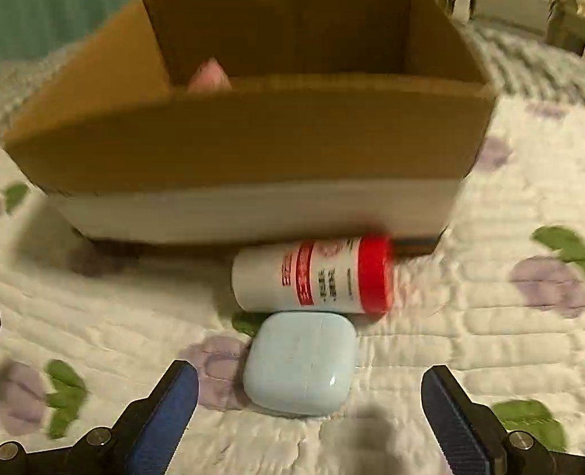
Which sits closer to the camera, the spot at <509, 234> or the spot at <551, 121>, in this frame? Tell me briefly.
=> The spot at <509, 234>.
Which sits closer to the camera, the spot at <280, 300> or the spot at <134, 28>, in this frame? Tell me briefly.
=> The spot at <280, 300>.
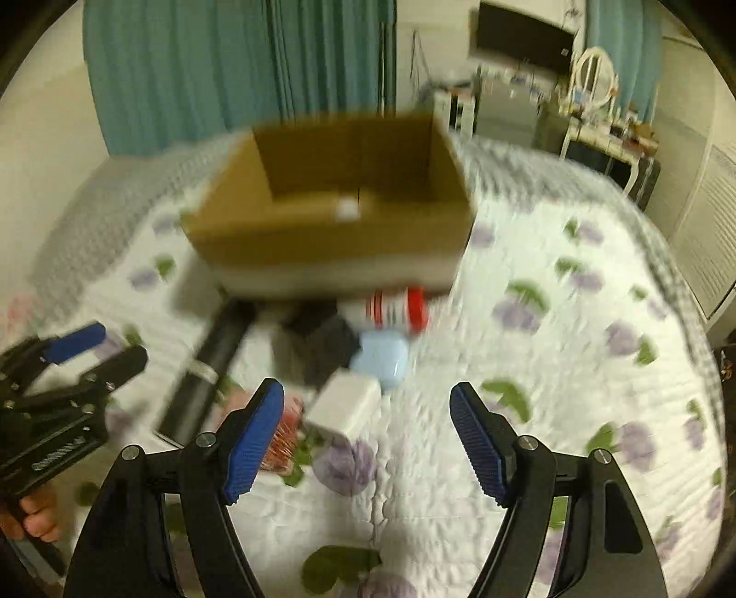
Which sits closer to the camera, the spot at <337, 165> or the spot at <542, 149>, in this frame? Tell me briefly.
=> The spot at <337, 165>.
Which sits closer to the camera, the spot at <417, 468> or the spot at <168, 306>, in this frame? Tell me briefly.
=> The spot at <417, 468>.
